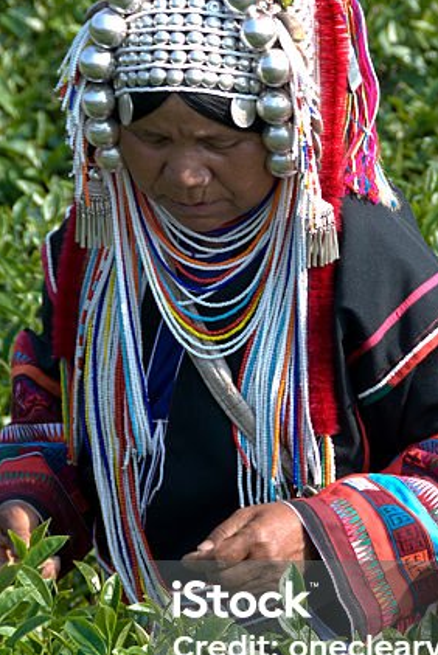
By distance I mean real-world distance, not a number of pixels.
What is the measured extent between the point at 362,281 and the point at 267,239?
0.17 meters

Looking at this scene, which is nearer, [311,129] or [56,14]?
[311,129]

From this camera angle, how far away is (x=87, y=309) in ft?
19.1

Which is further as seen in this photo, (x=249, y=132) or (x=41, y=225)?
(x=41, y=225)

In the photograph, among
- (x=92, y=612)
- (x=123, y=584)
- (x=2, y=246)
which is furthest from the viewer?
(x=2, y=246)

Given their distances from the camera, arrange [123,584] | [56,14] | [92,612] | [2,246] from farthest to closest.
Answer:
[56,14]
[2,246]
[123,584]
[92,612]

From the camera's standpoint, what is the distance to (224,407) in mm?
5585

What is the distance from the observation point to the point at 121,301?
18.5 ft

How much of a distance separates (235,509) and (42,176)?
346cm

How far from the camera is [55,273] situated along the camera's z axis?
599cm

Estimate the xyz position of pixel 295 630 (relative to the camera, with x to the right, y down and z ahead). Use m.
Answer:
(0.10, 0.40, 4.62)

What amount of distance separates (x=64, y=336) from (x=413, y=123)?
3.09m

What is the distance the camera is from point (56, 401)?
6.12 meters

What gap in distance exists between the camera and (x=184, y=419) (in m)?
5.67

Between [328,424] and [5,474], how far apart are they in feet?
2.22

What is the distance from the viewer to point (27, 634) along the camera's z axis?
188 inches

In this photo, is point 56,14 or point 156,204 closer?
point 156,204

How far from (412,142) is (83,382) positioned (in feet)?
10.4

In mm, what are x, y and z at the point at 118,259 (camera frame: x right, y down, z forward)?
(-161, -108, 5609)

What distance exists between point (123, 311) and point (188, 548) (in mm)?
440

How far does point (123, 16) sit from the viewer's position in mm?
5185

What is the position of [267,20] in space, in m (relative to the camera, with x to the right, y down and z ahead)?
(0.07, -0.44, 5.05)

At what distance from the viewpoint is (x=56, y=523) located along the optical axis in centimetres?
595
